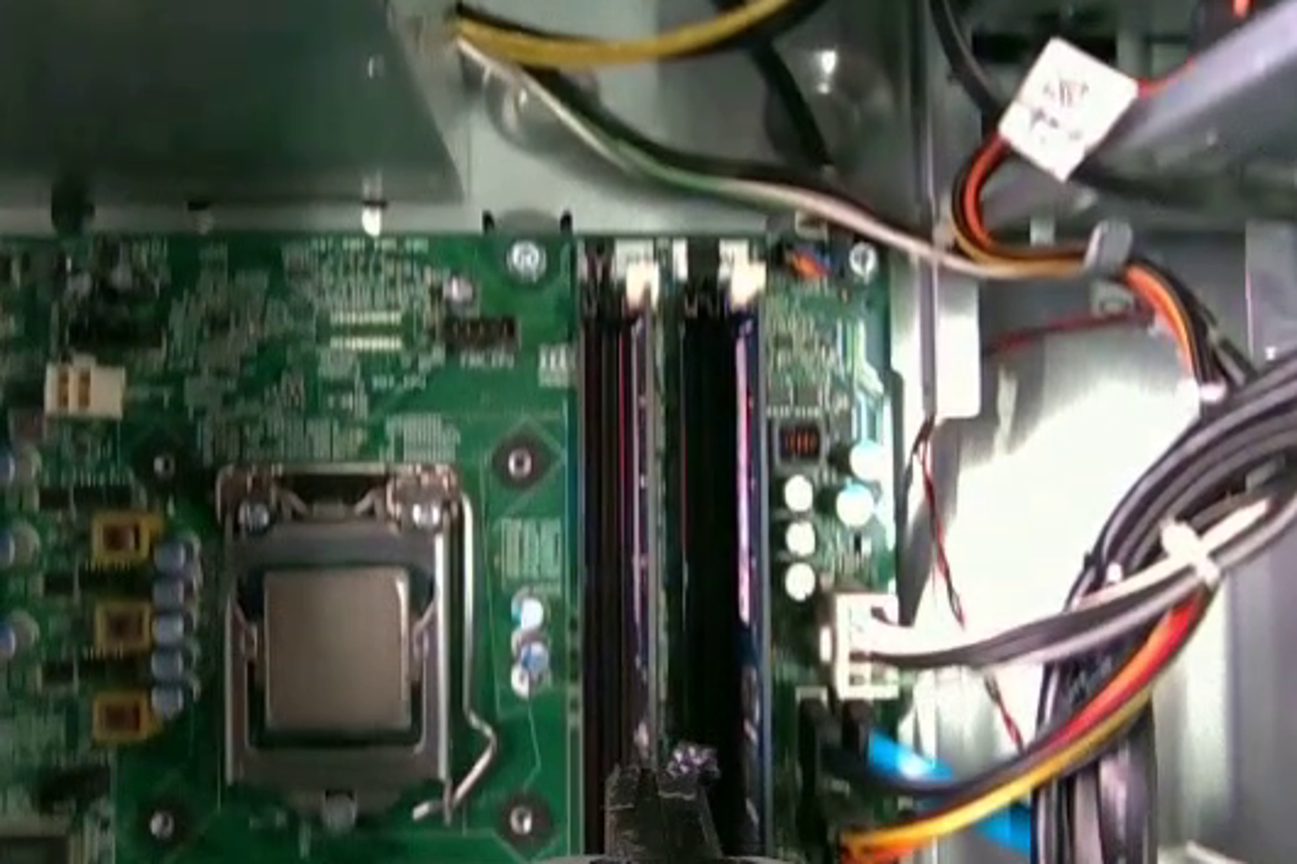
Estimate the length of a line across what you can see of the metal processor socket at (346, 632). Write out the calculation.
Actual size ≈ 6.9 cm
Edges: (343, 467), (350, 799)
Size in the image = sqrt((350 - 343)^2 + (799 - 467)^2) = 332 px
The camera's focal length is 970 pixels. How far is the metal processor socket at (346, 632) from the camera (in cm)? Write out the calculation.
Depth = focal length * actual size / size in the image = 970 * 6.9 / 332 = 20.2 cm
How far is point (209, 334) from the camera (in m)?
0.21
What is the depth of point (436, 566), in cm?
20.1
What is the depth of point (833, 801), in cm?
19.2
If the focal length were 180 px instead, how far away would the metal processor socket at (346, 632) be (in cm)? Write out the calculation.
Depth = focal length * actual size / size in the image = 180 * 6.9 / 332 = 3.7 cm
